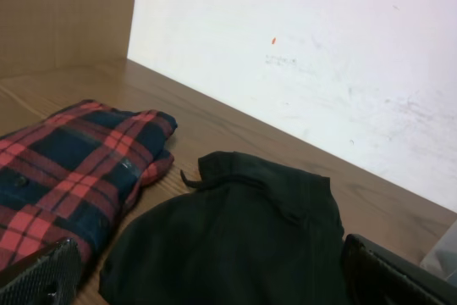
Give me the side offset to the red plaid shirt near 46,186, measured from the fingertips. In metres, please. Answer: left 0.138
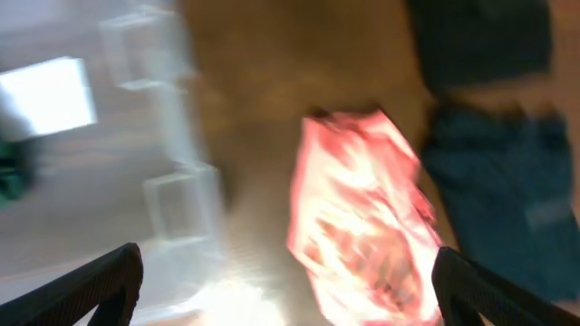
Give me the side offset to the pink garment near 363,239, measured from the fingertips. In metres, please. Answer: right 0.074
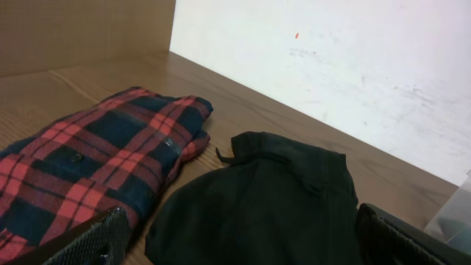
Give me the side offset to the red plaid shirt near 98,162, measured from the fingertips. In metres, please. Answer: left 0.138
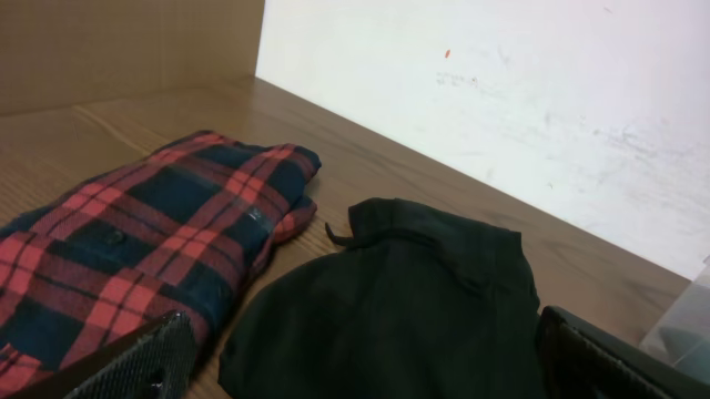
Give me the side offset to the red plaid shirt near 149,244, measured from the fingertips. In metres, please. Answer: left 0.138
